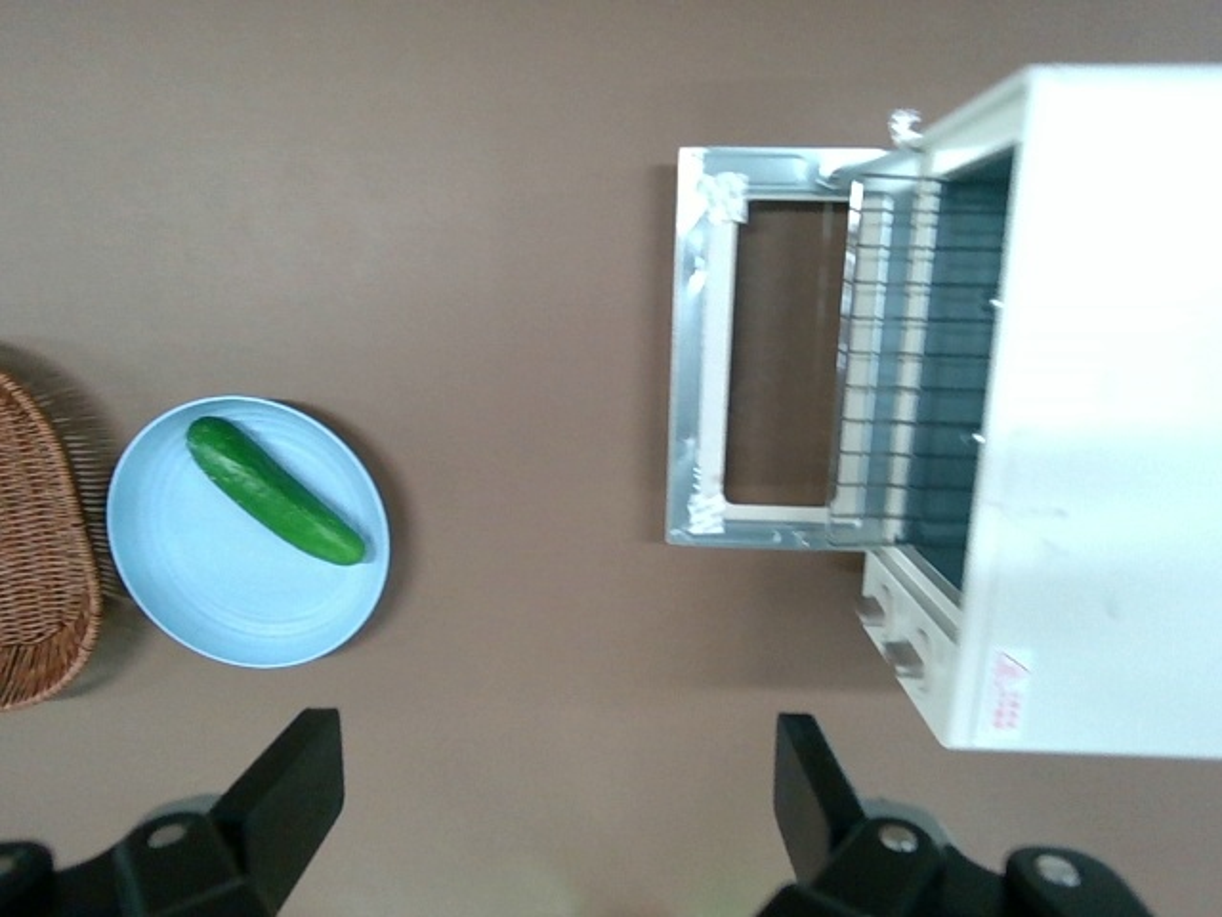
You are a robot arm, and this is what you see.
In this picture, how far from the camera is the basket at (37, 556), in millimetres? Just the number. 592
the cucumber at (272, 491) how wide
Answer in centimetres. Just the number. 4.2
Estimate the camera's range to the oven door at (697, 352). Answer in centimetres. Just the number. 53.7
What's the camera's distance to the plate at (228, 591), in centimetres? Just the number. 60.8
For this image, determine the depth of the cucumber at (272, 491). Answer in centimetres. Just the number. 55.5
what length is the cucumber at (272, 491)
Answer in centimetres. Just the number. 15.7
